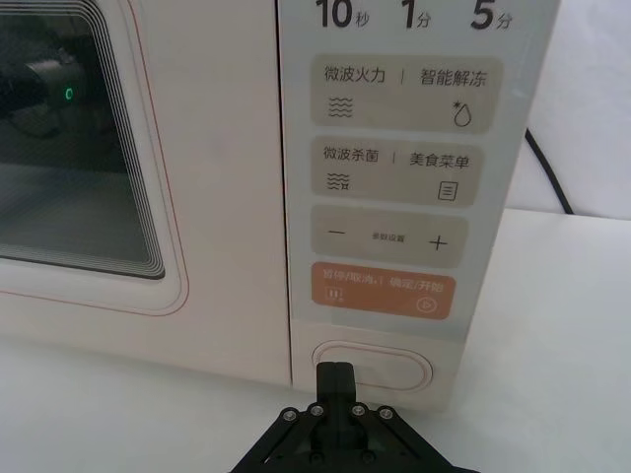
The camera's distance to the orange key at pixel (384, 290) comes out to 16.3cm.
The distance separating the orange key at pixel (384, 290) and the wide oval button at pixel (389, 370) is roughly 4.9cm.
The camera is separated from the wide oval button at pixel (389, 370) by 18.7cm.
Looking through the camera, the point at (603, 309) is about 29.0cm away.
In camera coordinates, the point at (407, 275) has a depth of 15.7cm.
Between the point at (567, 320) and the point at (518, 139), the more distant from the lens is the point at (567, 320).
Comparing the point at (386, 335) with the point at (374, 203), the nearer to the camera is the point at (374, 203).
